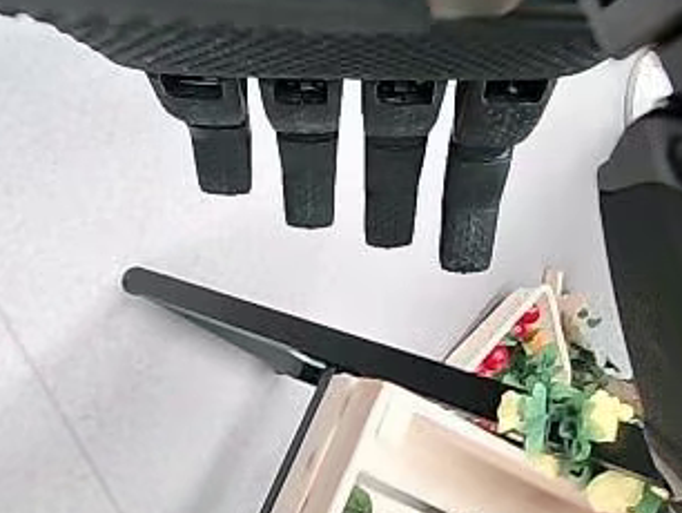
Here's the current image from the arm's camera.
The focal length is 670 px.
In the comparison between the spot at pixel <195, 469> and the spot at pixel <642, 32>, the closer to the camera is the spot at pixel <642, 32>.
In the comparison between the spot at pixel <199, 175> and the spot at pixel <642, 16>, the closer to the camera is the spot at pixel <642, 16>.
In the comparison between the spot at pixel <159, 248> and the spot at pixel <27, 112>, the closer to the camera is the spot at pixel <27, 112>.
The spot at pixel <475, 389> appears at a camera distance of 44.4 cm.
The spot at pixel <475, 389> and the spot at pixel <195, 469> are 53.5 cm apart.
